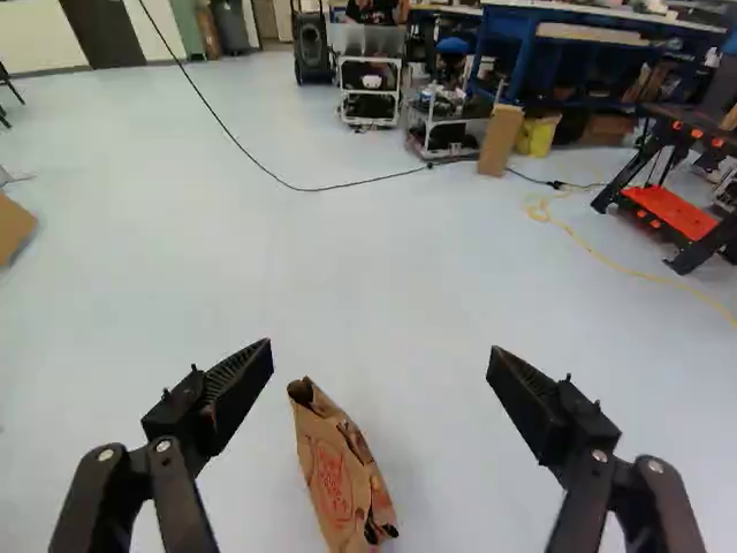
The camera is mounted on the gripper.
Input: The bag near (334,472) from pixel (325,181), distance?
Output: 1.88 m
Input: From this vantage point, how far off is pixel (417,159)?
Output: 2.29 m
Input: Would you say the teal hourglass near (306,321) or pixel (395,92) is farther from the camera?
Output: I can't spot any teal hourglass.
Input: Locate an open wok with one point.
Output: I don't see an open wok.
